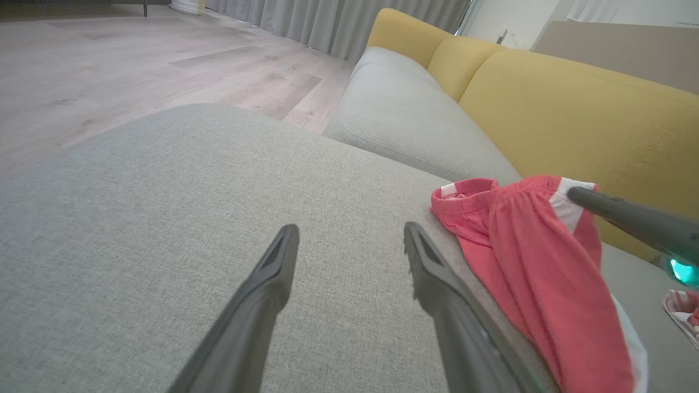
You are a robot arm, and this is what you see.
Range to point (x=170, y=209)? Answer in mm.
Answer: Close to 219 mm.
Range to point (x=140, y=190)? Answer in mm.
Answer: Close to 226 mm.
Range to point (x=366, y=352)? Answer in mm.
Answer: Close to 179 mm.
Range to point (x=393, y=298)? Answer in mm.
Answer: Close to 216 mm.
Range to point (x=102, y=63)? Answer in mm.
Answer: Close to 1194 mm.
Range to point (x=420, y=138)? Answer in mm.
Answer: Close to 652 mm.
